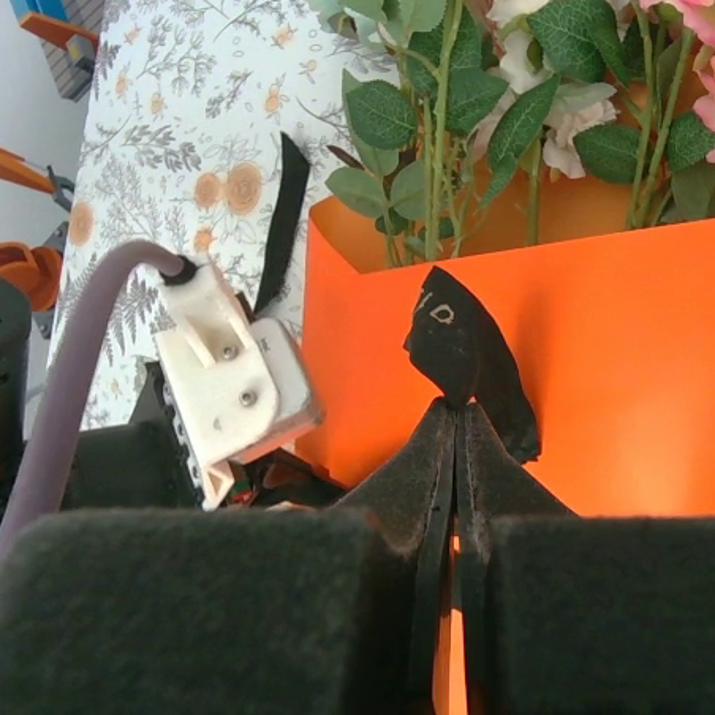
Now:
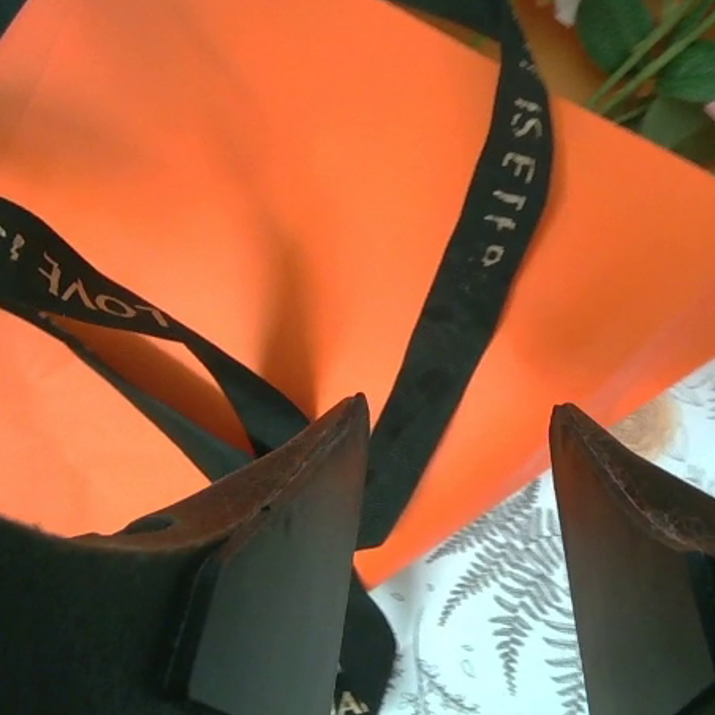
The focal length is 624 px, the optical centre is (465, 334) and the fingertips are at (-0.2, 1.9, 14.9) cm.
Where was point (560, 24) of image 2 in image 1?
[578, 179]
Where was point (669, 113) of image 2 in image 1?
[689, 178]
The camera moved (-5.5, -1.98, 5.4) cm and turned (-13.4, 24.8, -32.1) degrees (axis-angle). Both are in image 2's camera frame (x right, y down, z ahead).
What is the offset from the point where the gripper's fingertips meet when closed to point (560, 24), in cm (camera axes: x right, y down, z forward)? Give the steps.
In image 1: (578, 179)
Lens distortion: small
With the camera's turn undone = (578, 179) rotated by (13.4, -24.8, 32.1) degrees = (429, 36)
Parallax in x = 429 − 560 = -131 px
Pixels from centre = 429 − 465 = -36 px
Depth = (focal length × move right − pixels from centre × move ahead) ÷ parallax = (624 × (-5.5) − (-36) × 5.4) ÷ (-131) = (-3432 − (-194.4)) ÷ (-131) = -3237.6 ÷ (-131) = 24.7 cm
Right of the camera = (x − centre x) × depth ÷ focal length = (560 − 465) × 24.7 ÷ 624 = 3.8 cm
Down from the camera = (y − centre y) × depth ÷ focal length = (24 − 334) × 24.7 ÷ 624 = -12.3 cm
From the fingertips = (right, down, depth) − fingertips = (3.8, -12.3, 24.7) − (-0.2, 1.9, 14.9) = (4.0, -14.2, 9.8) cm
Is that point where the fingertips would close? no
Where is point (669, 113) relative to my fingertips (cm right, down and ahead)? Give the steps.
In image 1: (689, 178)
Lens distortion: small
With the camera's turn undone = (689, 178) rotated by (13.4, -24.8, 32.1) degrees = (515, 109)
Parallax in x = 515 − 669 = -154 px
Pixels from centre = 515 − 465 = 50 px
Depth = (focal length × move right − pixels from centre × move ahead) ÷ parallax = (624 × (-5.5) − 50 × 5.4) ÷ (-154) = (-3432 − 270) ÷ (-154) = -3702 ÷ (-154) = 24.0 cm
Right of the camera = (x − centre x) × depth ÷ focal length = (669 − 465) × 24.0 ÷ 624 = 7.8 cm
Down from the camera = (y − centre y) × depth ÷ focal length = (113 − 334) × 24.0 ÷ 624 = -8.5 cm
From the fingertips = (right, down, depth) − fingertips = (7.8, -8.5, 24.0) − (-0.2, 1.9, 14.9) = (8.0, -10.4, 9.1) cm
Is that point where the fingertips would close? no
